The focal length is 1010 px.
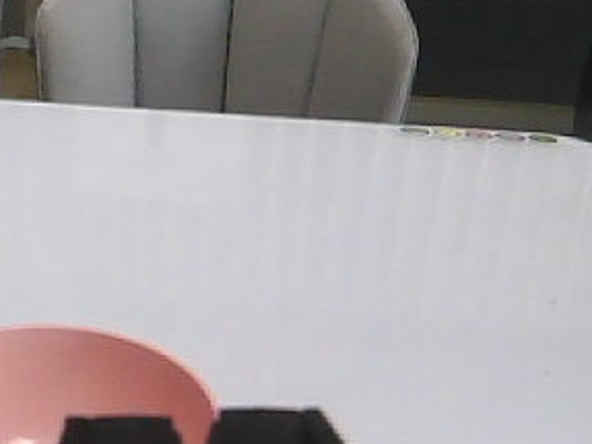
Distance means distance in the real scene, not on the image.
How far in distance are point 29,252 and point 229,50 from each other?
2.594 ft

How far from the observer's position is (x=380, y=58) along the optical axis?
4.079 ft

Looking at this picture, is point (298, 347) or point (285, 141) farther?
point (285, 141)

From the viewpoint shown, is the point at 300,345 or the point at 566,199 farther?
the point at 566,199

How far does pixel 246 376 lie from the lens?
502 mm

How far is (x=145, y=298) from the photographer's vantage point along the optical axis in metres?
0.566

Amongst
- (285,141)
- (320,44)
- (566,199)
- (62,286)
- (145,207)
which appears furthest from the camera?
(320,44)

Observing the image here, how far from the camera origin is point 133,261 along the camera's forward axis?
0.606m

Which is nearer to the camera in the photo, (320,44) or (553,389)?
(553,389)

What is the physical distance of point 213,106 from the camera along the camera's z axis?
136.1cm

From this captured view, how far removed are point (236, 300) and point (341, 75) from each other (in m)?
0.749

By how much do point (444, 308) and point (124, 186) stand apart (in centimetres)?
25.1

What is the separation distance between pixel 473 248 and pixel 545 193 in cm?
13.5

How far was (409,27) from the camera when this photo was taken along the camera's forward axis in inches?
48.67

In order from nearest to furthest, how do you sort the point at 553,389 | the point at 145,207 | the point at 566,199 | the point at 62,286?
the point at 553,389 < the point at 62,286 < the point at 145,207 < the point at 566,199

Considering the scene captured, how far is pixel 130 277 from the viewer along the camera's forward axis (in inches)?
23.04

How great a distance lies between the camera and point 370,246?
66.9 cm

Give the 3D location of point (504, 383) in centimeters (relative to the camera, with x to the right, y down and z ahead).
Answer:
(10.3, 8.1, 52.9)

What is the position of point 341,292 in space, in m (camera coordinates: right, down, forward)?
(0.026, 0.041, 0.601)

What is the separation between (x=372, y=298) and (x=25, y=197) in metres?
0.251

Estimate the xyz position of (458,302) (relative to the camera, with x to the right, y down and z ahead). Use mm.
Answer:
(93, 47, 607)

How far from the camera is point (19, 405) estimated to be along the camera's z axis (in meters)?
0.394

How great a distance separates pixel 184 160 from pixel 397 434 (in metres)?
0.365
